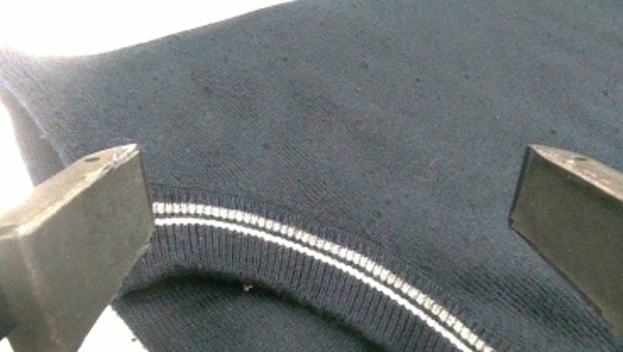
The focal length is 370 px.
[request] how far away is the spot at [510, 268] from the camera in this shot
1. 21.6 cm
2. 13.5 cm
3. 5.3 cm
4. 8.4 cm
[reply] 2. 13.5 cm
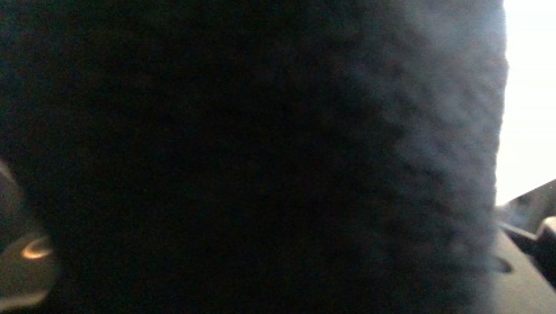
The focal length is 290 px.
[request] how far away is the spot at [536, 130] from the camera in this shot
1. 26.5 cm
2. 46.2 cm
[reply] 1. 26.5 cm
